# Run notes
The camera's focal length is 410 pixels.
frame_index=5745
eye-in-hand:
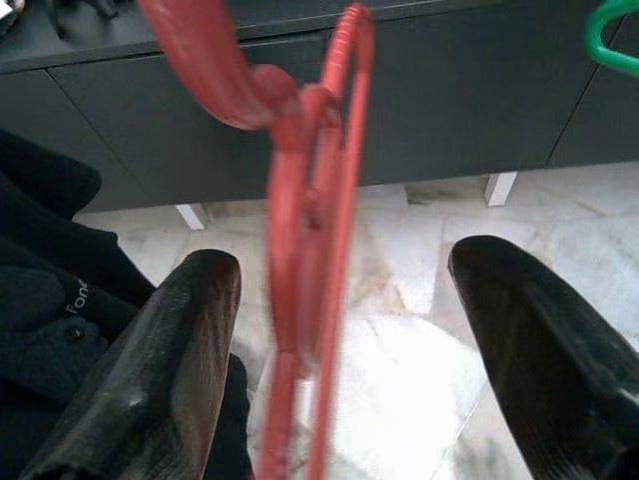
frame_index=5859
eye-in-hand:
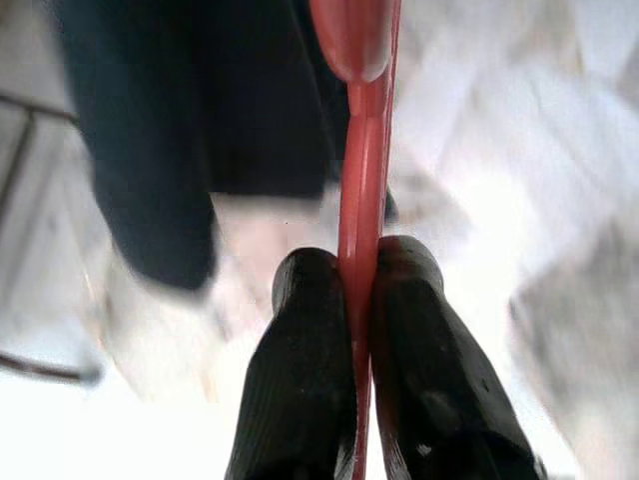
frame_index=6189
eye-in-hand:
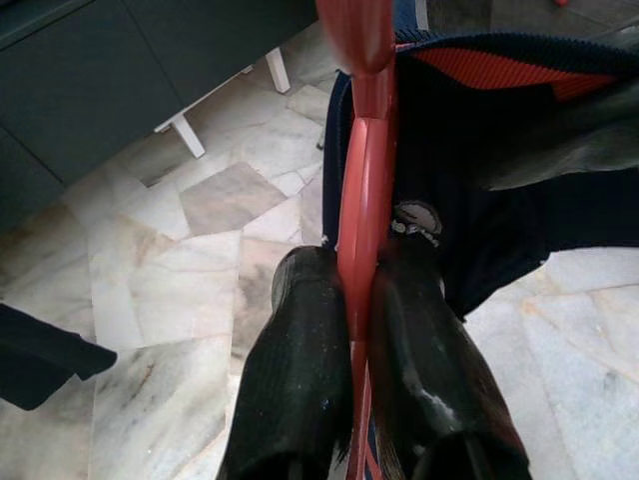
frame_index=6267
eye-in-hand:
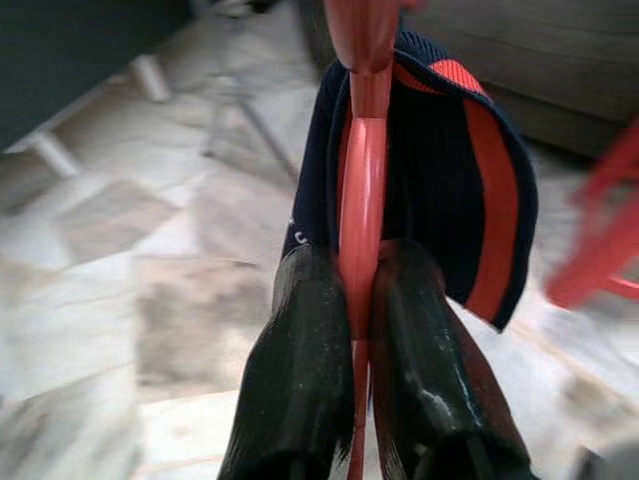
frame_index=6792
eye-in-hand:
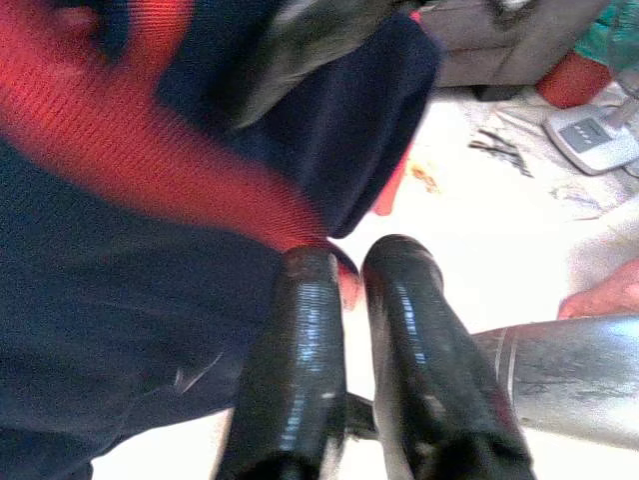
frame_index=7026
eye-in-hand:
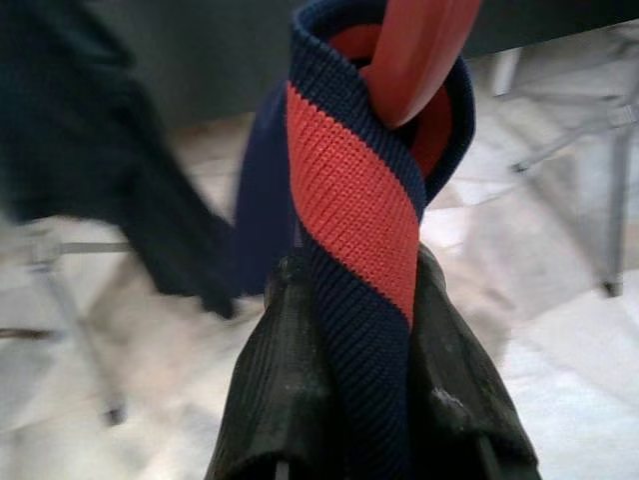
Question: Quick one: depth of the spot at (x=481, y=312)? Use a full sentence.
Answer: The distance between the lens and the spot at (x=481, y=312) is 858 mm.

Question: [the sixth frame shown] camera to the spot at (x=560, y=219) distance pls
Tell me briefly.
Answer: The depth at the spot at (x=560, y=219) is 986 mm.

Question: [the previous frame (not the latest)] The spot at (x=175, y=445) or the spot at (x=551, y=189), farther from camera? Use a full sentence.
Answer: Out of the spot at (x=175, y=445) and the spot at (x=551, y=189), the one further from the camera is the spot at (x=551, y=189).

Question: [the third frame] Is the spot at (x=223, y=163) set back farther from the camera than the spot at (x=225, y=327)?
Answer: Yes.

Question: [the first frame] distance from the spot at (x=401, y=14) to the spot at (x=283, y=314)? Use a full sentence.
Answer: Going straight from the spot at (x=401, y=14) to the spot at (x=283, y=314) covers 488 mm.

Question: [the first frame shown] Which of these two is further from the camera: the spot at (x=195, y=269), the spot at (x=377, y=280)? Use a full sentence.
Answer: Comparing the spot at (x=377, y=280) and the spot at (x=195, y=269), the more distant object is the spot at (x=377, y=280).

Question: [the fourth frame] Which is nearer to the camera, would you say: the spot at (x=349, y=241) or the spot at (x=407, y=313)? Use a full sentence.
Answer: Of the spot at (x=349, y=241) and the spot at (x=407, y=313), nearest the camera position is the spot at (x=407, y=313).

